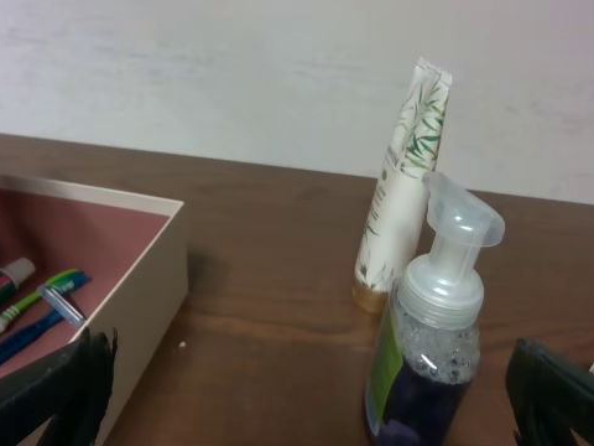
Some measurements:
Determine whether the white leaf-printed tube must be displaced right or left in the image frame to align with the gripper. Return JSON.
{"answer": "left"}
Hey, if I nudge the gripper 10 cm forward, are the fingertips going to end up short of the white leaf-printed tube? Return JSON.
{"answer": true}
